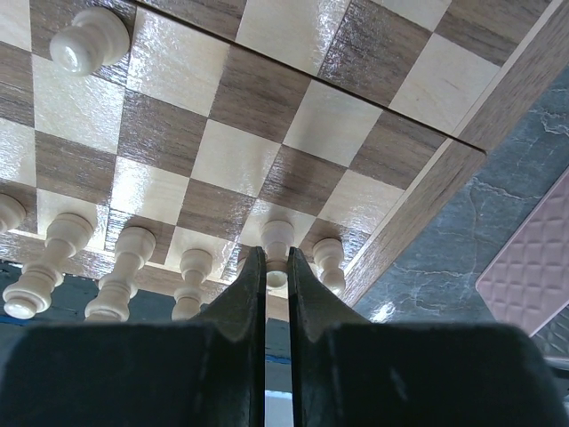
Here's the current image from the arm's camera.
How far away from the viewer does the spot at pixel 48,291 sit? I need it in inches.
5.3 in

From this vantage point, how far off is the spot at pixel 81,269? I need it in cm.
18.5 cm

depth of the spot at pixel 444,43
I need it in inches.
4.7 in

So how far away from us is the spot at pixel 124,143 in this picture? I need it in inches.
5.5 in

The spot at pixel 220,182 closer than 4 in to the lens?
no

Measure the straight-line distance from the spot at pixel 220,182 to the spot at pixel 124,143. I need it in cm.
4.1 cm

